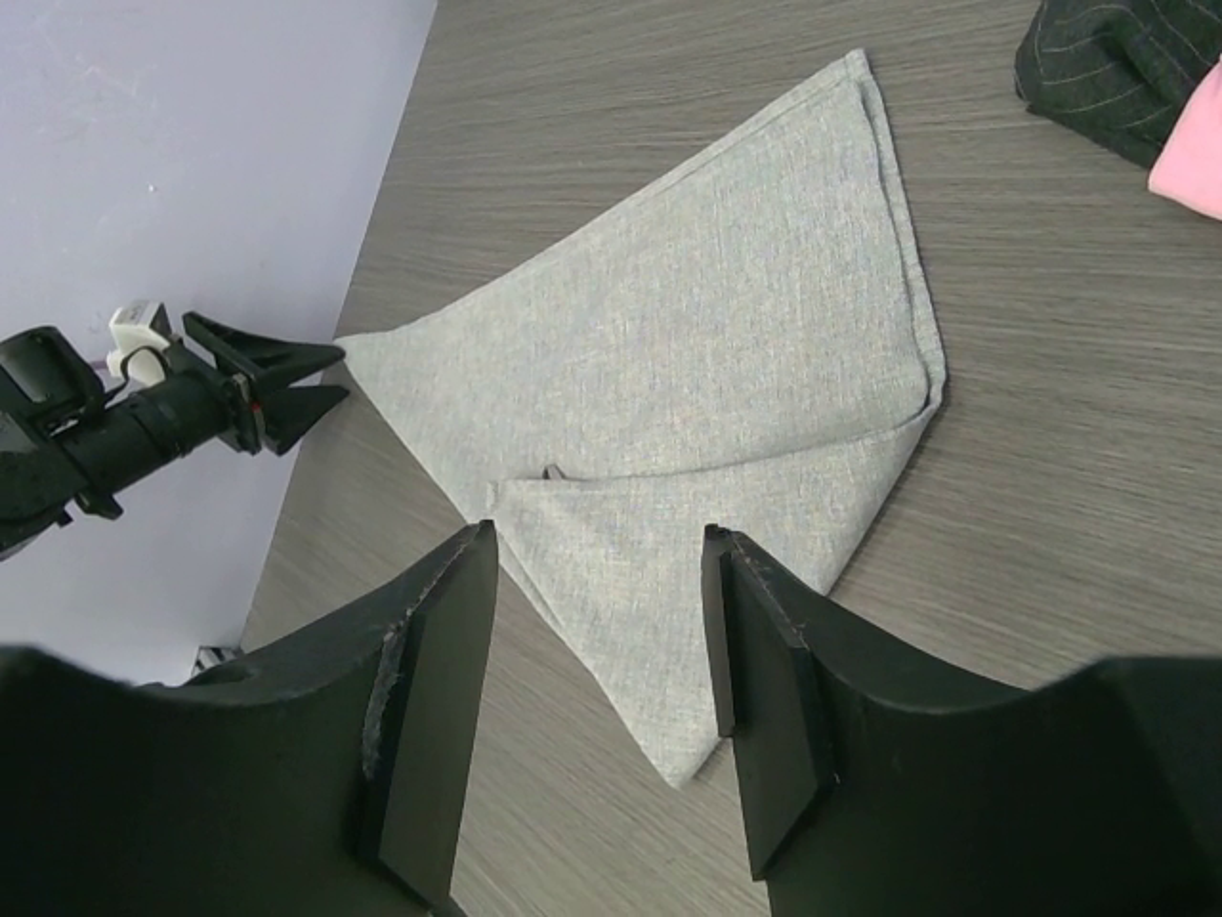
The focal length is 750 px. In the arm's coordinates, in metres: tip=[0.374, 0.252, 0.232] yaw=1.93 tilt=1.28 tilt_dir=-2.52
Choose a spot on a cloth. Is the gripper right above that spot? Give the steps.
Cloth: at (718, 354)
Going straight down, the gripper lands at: (948, 624)
Error right in the image: about -0.097 m
Error up in the image: about 0.148 m
Image right, in the arm's axes = (cos(yaw), sin(yaw)) = (cos(1.93), sin(1.93)) = (-0.352, 0.936)
Image up, in the arm's axes = (-sin(yaw), cos(yaw)) = (-0.936, -0.352)
Move = error right * image right + error up * image up = -0.097 * (-0.352, 0.936) + 0.148 * (-0.936, -0.352) = (-0.104, -0.143) m
Target = tip + move = (0.374, 0.252) + (-0.104, -0.143) = (0.270, 0.109) m
Distance to move = sqrt((-0.104)^2 + (-0.143)^2) = 0.177 m
Lined up (within 0.02 m)? 0.177 >= 0.02, so no
